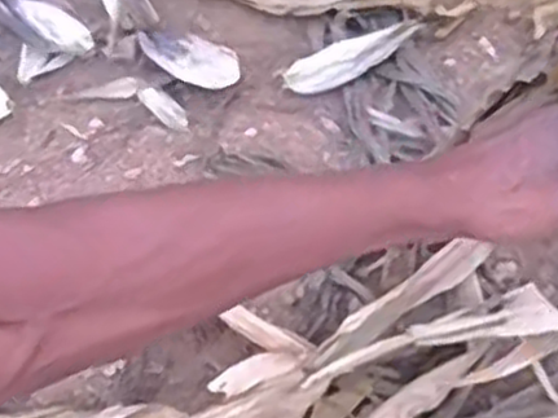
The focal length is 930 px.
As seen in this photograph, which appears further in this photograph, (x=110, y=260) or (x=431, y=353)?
(x=431, y=353)

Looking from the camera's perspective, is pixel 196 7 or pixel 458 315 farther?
pixel 196 7

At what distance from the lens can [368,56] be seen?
58.87 inches

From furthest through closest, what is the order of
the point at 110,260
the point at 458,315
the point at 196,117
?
the point at 196,117 > the point at 458,315 > the point at 110,260

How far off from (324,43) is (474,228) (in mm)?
1106

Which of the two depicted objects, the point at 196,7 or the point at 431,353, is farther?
the point at 196,7

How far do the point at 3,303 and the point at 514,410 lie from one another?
3.612ft

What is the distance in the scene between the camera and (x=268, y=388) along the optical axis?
1258mm

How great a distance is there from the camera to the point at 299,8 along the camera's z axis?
5.164 ft

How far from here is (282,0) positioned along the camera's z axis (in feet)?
5.094

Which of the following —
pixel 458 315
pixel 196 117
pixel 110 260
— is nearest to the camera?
pixel 110 260

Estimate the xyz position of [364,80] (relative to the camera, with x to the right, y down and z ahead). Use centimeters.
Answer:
(13.9, -20.9, 150.4)

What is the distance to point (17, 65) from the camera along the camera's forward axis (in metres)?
1.572

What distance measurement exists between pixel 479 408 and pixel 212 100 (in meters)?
0.641

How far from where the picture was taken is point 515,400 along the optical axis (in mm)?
1368

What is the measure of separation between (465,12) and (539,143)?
1116 millimetres

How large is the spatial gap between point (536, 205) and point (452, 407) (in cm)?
90.3

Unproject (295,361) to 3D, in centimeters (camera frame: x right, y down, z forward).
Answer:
(2.4, 20.7, 128.3)

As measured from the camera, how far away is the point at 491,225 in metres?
0.499

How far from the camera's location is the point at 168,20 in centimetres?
159.3

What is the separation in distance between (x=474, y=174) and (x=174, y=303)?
176 millimetres

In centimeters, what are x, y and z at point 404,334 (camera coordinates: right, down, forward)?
(16.4, 16.2, 121.7)

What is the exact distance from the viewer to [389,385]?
1.342 metres
